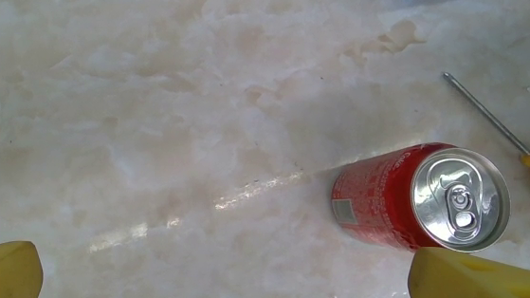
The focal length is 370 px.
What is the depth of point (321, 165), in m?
0.31
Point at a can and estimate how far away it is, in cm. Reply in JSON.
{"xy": [433, 194], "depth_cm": 19.5}
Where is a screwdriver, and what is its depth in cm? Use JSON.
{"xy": [526, 158], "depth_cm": 31.1}
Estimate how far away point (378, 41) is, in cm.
33.7
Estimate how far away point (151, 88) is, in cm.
31.4
